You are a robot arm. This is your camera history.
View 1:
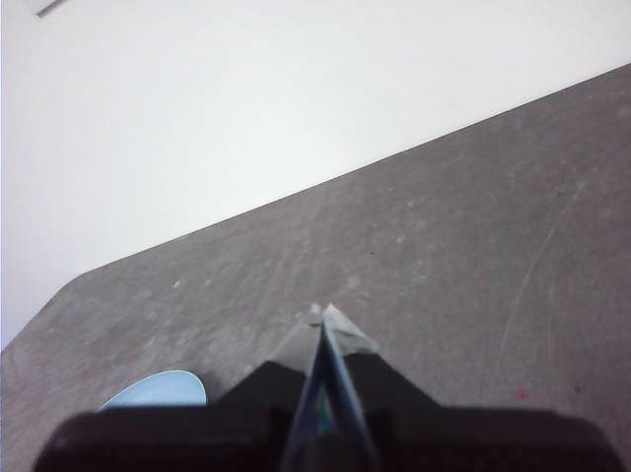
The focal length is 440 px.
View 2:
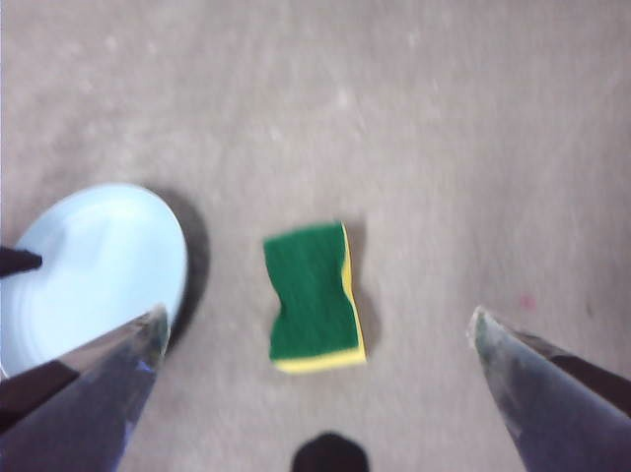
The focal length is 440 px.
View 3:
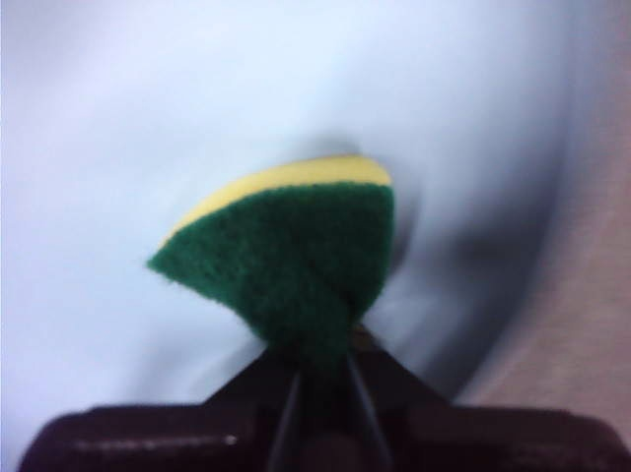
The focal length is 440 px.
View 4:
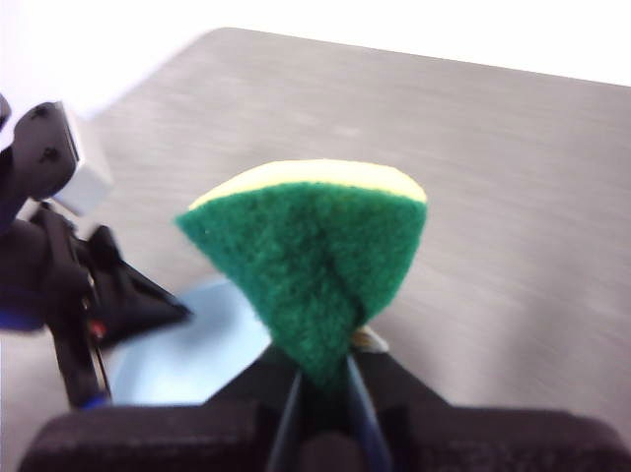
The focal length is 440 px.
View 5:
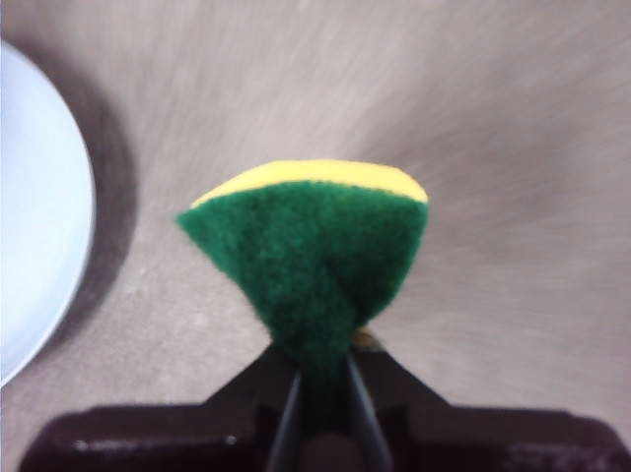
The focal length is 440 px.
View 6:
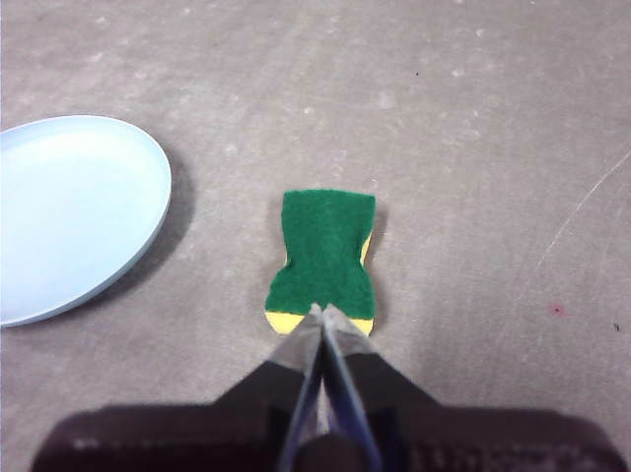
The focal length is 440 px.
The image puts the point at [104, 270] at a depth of 12.4 inches.
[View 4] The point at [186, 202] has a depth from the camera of 22.2 inches.
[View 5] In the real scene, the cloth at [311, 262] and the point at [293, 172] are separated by 0.9 inches, point to point.
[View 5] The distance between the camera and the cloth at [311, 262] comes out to 3.8 inches.
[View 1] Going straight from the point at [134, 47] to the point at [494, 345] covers 28.1 inches.
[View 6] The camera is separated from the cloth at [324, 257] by 11.3 inches.
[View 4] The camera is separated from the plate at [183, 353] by 16.3 inches.
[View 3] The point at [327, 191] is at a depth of 5.9 inches.
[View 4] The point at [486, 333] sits 15.5 inches from the camera.
